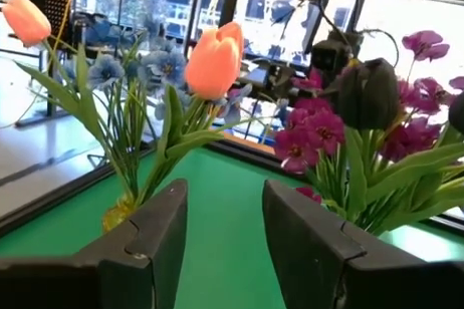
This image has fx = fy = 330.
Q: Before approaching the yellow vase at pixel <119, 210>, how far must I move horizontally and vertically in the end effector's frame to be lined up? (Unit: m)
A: left by 0.099 m, then down by 0.150 m
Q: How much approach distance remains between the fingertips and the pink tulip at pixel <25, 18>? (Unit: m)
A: 0.225 m
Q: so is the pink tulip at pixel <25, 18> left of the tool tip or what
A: yes
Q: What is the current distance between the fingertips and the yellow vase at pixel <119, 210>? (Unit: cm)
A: 29.0 cm
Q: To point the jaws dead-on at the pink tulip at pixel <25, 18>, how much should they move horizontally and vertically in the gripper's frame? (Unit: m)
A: left by 0.169 m, then up by 0.058 m
